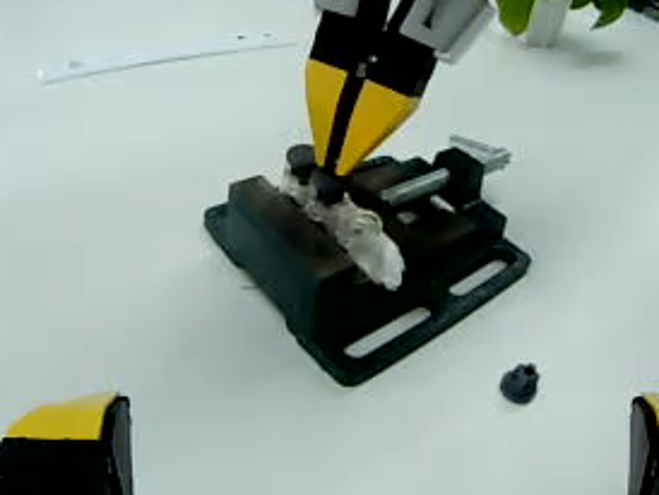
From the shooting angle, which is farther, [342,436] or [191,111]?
[191,111]

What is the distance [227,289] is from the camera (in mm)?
256

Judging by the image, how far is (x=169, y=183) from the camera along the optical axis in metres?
0.317

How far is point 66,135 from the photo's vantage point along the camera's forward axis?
34.3cm

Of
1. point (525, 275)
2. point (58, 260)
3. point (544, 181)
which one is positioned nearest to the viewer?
point (58, 260)

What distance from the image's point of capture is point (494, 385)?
0.752 ft

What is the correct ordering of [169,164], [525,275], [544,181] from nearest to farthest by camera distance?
[525,275]
[169,164]
[544,181]

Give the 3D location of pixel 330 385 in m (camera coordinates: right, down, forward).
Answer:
(0.000, 0.062, 0.221)

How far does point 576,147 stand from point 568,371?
0.295m

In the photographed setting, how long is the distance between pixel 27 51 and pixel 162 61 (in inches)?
6.54

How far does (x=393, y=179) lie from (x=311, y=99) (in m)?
0.109

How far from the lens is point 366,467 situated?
0.191 metres

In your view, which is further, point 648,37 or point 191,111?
point 648,37

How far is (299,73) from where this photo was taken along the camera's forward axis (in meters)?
0.491

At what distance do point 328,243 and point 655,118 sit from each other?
58.9cm

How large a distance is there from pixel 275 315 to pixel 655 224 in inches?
12.68

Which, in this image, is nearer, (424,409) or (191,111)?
(424,409)

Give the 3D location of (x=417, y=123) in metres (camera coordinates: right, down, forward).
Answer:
(0.077, -0.109, 0.436)

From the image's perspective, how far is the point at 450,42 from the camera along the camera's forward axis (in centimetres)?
18.0

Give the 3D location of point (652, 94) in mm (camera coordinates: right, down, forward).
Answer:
(517, -234, 668)

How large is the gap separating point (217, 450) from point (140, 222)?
0.492 ft

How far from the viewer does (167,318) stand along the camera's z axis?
236 mm

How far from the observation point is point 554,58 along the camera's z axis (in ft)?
2.306
